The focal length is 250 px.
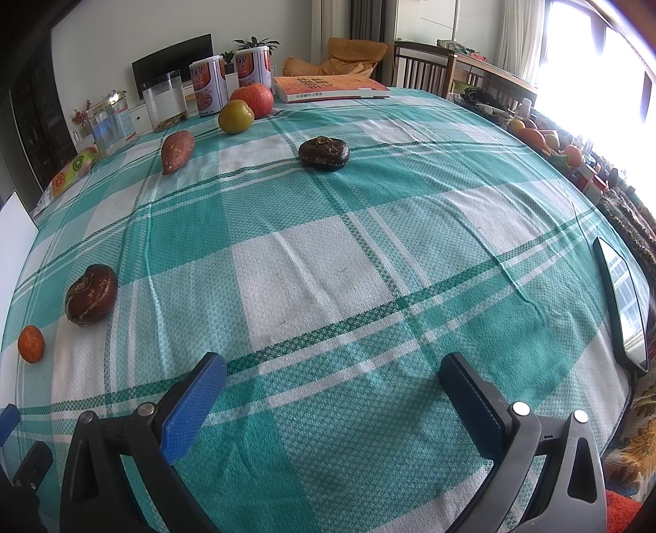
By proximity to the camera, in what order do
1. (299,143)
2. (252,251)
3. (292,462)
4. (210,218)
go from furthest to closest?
(299,143) → (210,218) → (252,251) → (292,462)

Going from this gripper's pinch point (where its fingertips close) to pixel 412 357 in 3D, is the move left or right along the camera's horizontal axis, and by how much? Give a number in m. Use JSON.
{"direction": "right", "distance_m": 0.037}

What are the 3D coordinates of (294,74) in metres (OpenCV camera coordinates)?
(-0.275, -1.527, 1.376)

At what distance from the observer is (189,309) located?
0.12 m

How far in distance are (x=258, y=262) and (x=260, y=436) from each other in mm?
97

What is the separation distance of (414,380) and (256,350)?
76mm

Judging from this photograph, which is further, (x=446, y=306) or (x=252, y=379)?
(x=446, y=306)

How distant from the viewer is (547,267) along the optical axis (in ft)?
0.49

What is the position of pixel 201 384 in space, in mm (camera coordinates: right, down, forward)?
(-50, 39, 82)

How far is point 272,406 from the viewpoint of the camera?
99 mm

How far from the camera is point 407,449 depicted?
0.09 meters

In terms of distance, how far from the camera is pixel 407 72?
1.54 m

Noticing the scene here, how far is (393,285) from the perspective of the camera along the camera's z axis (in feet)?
0.45

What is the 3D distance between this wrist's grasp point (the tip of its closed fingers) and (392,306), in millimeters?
39

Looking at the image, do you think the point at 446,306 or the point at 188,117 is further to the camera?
the point at 188,117

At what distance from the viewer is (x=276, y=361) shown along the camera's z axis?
0.11 metres

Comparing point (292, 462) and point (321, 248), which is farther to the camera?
point (321, 248)

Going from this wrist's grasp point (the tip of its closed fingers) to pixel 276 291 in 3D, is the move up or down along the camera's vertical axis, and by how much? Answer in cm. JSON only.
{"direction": "up", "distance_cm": 3.2}

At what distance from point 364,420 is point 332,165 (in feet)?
0.62

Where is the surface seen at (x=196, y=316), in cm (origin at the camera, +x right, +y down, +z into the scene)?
(-7.4, 1.9, 12.3)

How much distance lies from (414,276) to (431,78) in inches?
84.10

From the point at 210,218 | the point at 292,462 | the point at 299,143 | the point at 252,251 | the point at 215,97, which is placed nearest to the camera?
the point at 292,462

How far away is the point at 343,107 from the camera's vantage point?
0.34 m

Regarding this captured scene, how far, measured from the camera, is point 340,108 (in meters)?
0.33

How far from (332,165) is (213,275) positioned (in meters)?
0.13

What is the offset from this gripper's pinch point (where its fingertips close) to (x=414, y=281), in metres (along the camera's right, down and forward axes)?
(0.046, -0.037, 0.010)

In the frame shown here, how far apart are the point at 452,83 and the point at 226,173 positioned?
1.97 m
